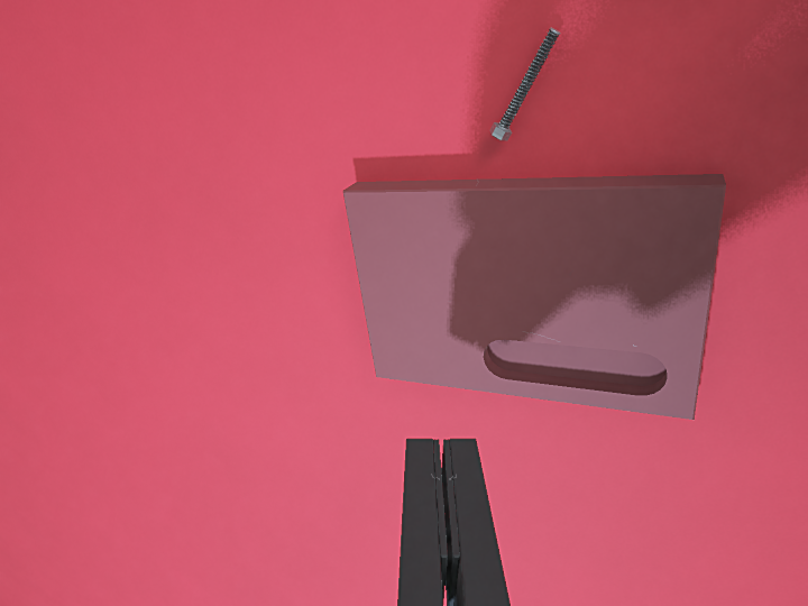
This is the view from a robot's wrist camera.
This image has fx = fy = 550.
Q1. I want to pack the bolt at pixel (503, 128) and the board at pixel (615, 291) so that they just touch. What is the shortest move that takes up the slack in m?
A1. 0.010 meters

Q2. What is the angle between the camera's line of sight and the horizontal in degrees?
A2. 54 degrees

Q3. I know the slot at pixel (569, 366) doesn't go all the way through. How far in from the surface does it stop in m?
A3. 0.005 meters

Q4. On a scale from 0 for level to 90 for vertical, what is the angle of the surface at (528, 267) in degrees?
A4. 0 degrees

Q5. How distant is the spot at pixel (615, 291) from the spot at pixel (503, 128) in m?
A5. 0.050 meters

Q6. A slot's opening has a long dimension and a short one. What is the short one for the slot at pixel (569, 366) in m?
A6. 0.014 meters

